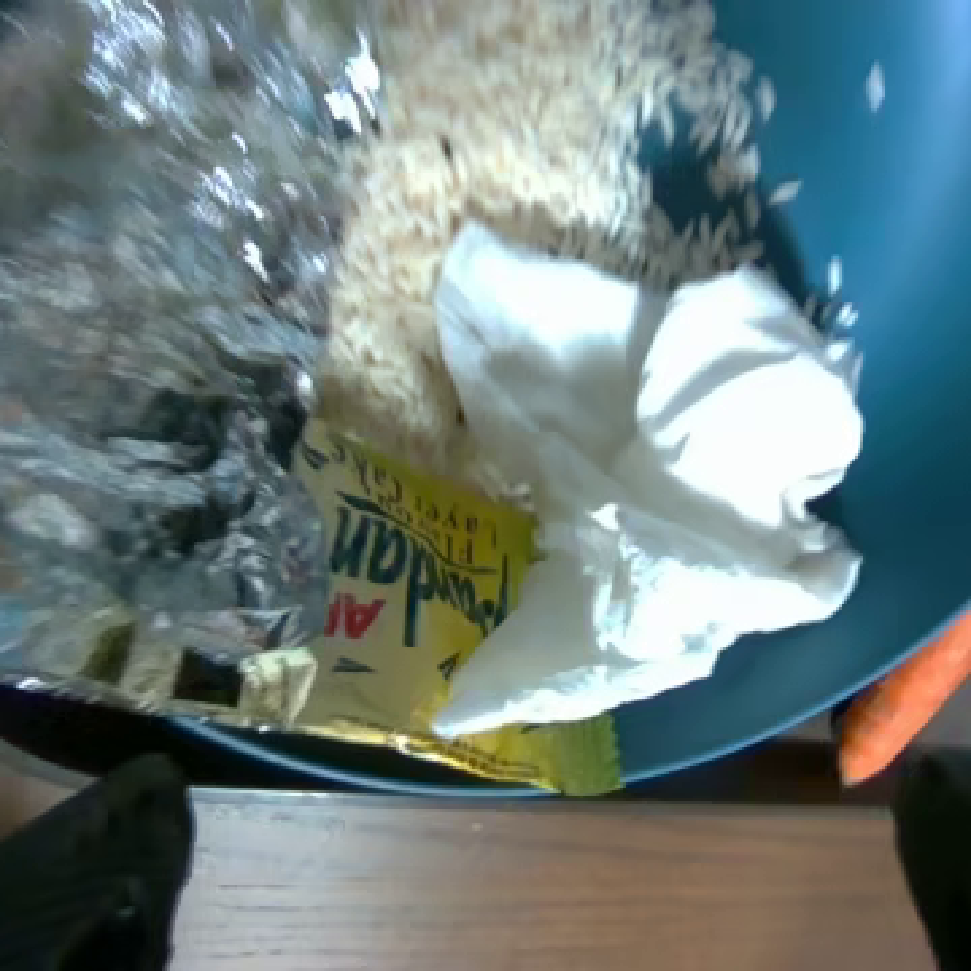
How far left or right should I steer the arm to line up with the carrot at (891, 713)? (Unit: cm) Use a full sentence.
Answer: For the fingers to line up with the carrot at (891, 713), the hand should shift 9.0 cm right.
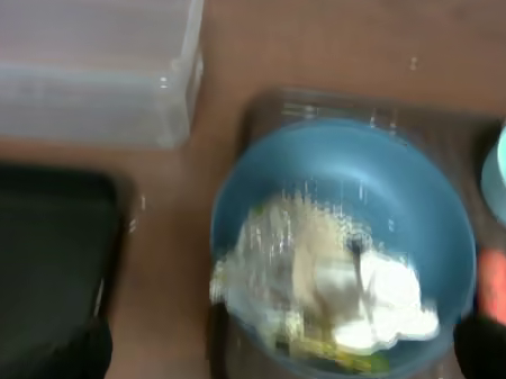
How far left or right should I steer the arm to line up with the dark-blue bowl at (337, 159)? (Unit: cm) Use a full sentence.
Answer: For the fingers to line up with the dark-blue bowl at (337, 159), the hand should shift 5.0 cm right.
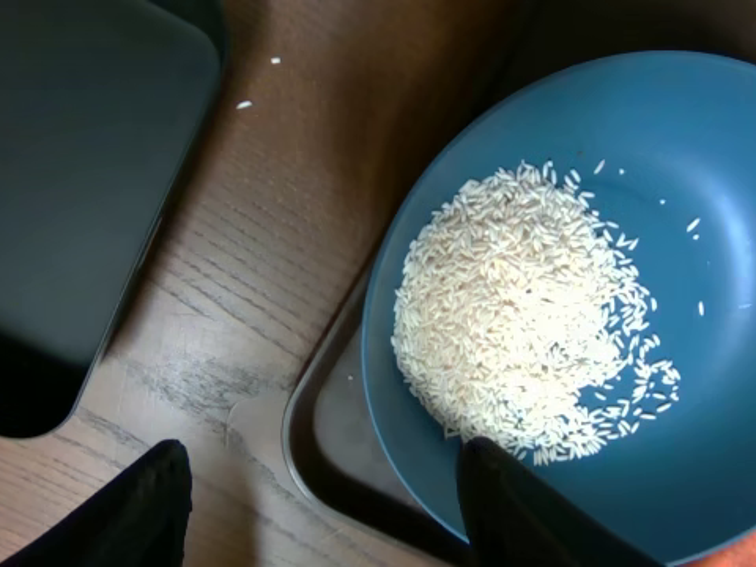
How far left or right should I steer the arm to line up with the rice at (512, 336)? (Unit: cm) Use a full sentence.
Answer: For the fingers to line up with the rice at (512, 336), the hand should shift 8.4 cm right.
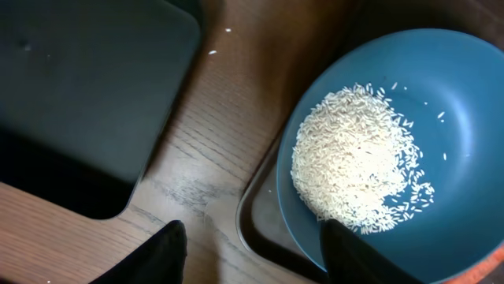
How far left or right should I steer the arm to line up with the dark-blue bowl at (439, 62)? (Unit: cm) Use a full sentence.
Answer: For the fingers to line up with the dark-blue bowl at (439, 62), the hand should shift 14.5 cm right.
